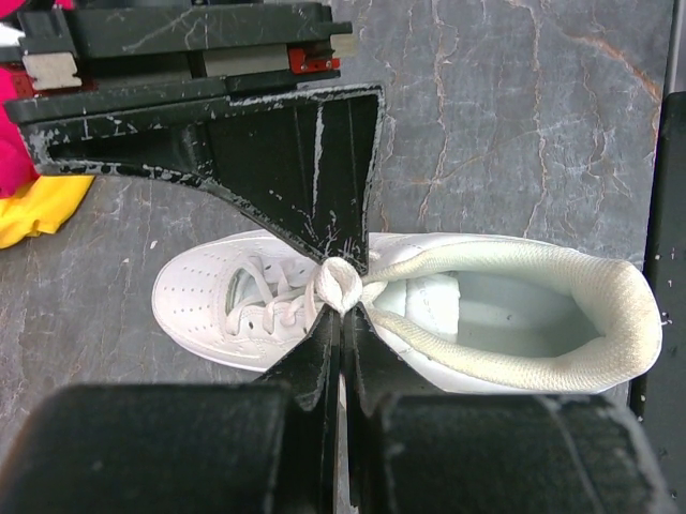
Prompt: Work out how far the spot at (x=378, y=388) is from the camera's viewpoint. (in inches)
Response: 3.0

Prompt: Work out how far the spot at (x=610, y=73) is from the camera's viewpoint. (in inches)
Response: 11.6

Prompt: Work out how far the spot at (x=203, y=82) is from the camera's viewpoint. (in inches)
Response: 4.2

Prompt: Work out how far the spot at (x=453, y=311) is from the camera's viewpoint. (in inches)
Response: 8.3

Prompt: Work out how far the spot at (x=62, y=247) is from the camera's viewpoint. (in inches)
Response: 14.4

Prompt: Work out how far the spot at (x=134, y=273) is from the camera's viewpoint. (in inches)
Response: 13.4

